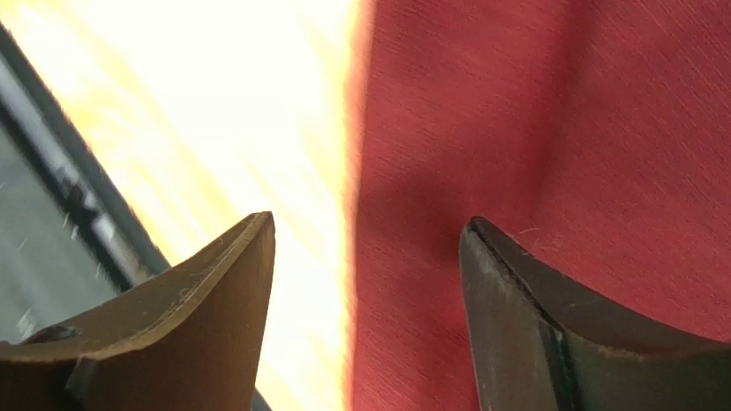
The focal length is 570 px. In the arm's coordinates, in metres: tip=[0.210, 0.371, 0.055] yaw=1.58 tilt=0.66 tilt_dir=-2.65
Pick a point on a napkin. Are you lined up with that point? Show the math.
Napkin: at (671, 110)
Where the gripper would land if lowered vertically: (407, 177)
Gap right in the image ≈ 0.073 m
Gap up in the image ≈ 0.027 m
Image right, in the arm's axes = (cos(yaw), sin(yaw)) = (cos(1.58), sin(1.58)) = (-0.009, 1.000)
Image up, in the arm's axes = (-sin(yaw), cos(yaw)) = (-1.000, -0.009)
Move = gap right · image right + gap up · image up = 0.073 · (-0.009, 1.000) + 0.027 · (-1.000, -0.009) = (-0.028, 0.073) m
New position = tip + move = (0.210, 0.371) + (-0.028, 0.073) = (0.182, 0.444) m
Distance to move = √((-0.028)² + 0.073²) = 0.078 m
Lined up (within 0.02 m)? 0.078 ≥ 0.02, so no
